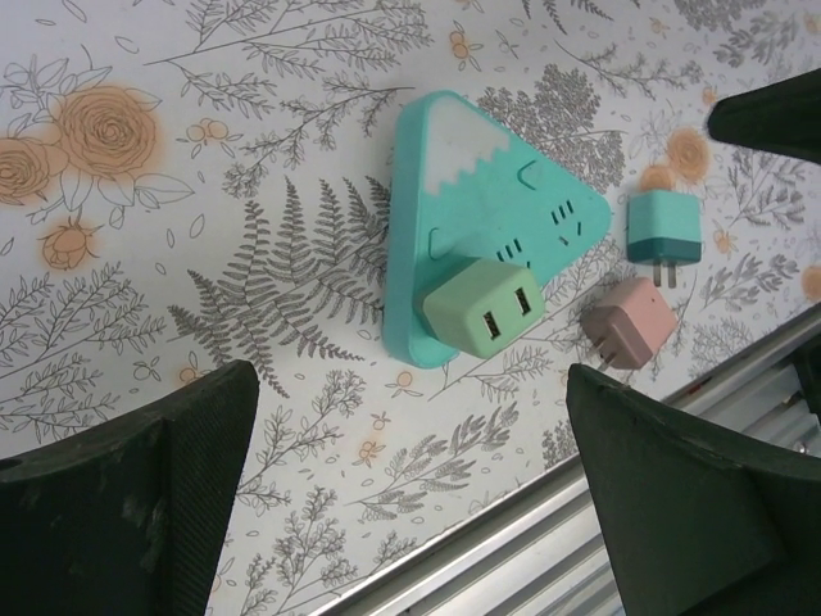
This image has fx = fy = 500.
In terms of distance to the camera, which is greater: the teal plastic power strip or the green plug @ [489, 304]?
The teal plastic power strip
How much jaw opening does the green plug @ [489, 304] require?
5.0 centimeters
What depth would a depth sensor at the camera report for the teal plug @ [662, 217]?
31.3 centimeters
